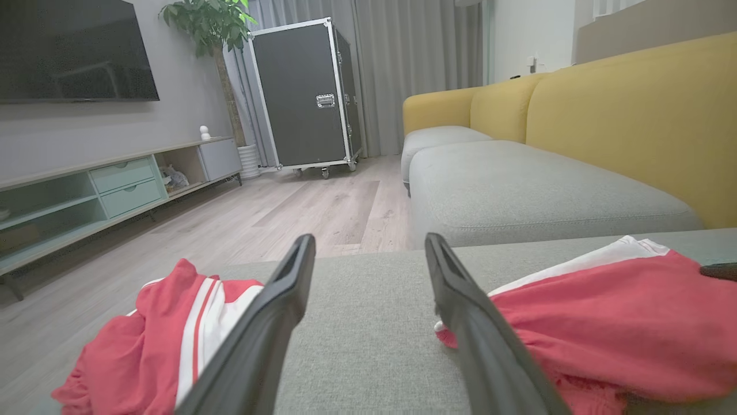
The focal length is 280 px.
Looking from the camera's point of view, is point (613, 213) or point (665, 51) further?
point (665, 51)

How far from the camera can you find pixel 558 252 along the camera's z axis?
1.204ft

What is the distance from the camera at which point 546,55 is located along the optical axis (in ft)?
5.84

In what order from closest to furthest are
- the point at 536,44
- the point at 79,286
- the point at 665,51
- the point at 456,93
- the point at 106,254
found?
the point at 665,51
the point at 79,286
the point at 106,254
the point at 536,44
the point at 456,93

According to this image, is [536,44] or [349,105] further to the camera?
[349,105]

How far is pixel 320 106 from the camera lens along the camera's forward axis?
244.4 centimetres

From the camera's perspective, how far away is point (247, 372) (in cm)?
6.2

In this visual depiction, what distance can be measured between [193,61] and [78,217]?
1.94 meters

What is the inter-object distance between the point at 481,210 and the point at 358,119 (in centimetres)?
296.0

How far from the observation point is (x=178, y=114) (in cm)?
248.6

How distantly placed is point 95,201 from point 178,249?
558 mm

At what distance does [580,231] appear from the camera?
0.55m

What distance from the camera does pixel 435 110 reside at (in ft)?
8.60

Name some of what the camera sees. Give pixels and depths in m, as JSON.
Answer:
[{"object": "potted plant", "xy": [210, 23], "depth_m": 2.490}, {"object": "wooden floor", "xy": [322, 208], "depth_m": 1.888}, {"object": "black flight case", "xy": [306, 92], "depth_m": 2.410}, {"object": "low media console", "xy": [114, 178], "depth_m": 1.596}, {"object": "television", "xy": [74, 49], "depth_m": 1.570}]

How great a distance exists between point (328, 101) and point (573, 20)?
5.726 ft

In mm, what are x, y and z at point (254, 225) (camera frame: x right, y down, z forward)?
(-697, 29, 1711)

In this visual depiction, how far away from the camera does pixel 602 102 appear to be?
882 mm

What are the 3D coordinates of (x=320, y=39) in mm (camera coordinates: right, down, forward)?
(-387, -1471, 2251)
